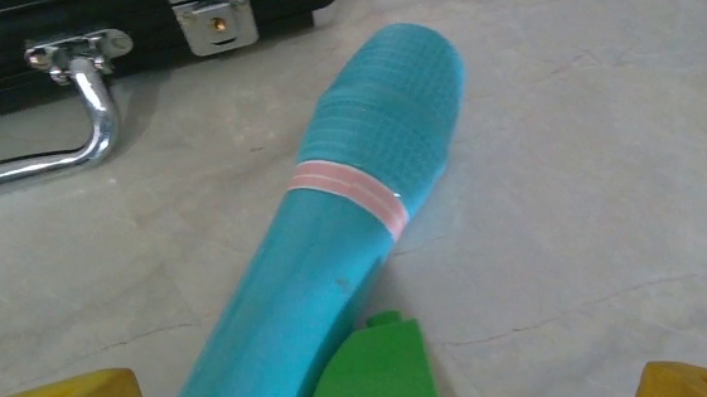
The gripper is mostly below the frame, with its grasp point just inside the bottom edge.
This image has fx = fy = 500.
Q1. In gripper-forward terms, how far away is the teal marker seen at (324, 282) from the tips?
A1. 35 millimetres.

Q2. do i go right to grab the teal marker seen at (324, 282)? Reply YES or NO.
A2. NO.

